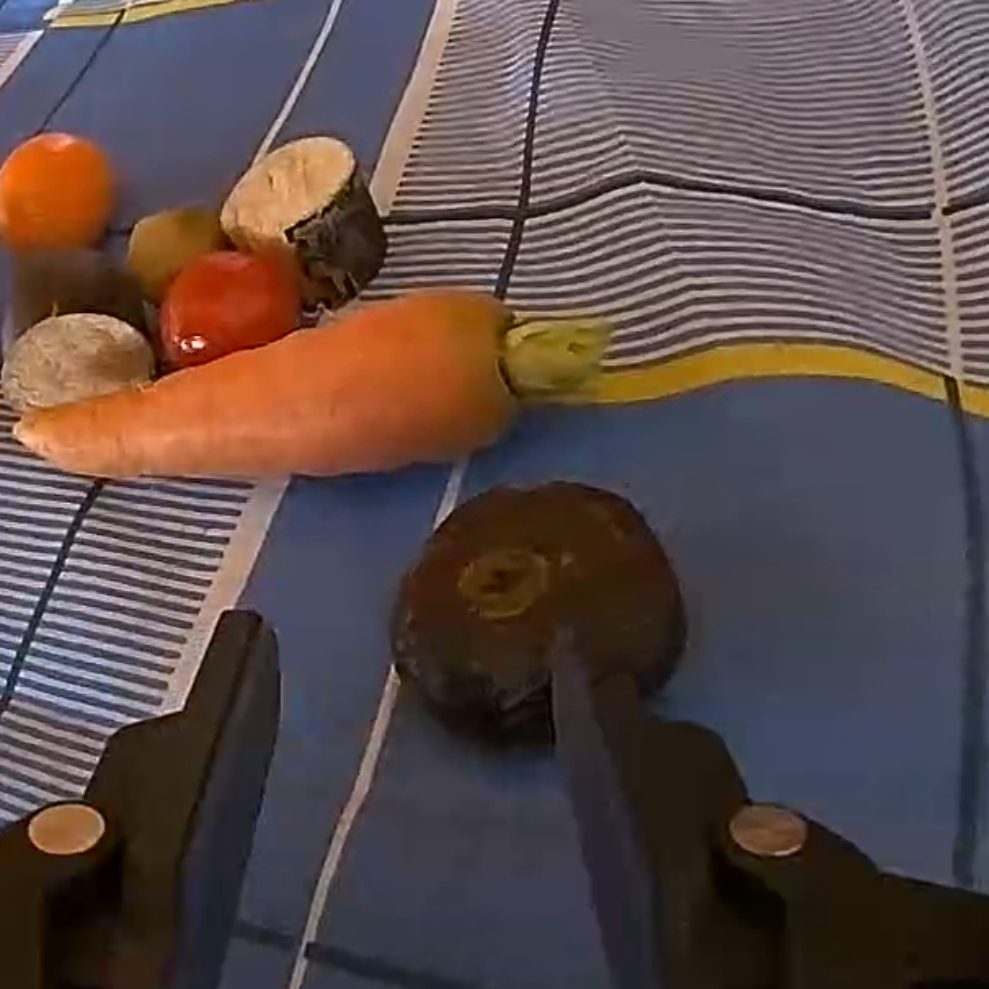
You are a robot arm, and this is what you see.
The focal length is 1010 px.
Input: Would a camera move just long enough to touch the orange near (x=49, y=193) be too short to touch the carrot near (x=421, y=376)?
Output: No.
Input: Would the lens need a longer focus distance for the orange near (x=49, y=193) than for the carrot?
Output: Yes.
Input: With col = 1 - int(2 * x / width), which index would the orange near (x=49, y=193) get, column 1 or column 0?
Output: Column 1.
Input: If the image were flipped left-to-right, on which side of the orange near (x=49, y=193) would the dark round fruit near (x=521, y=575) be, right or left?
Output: Left.
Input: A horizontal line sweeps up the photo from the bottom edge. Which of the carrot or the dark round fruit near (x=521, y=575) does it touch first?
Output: The dark round fruit.
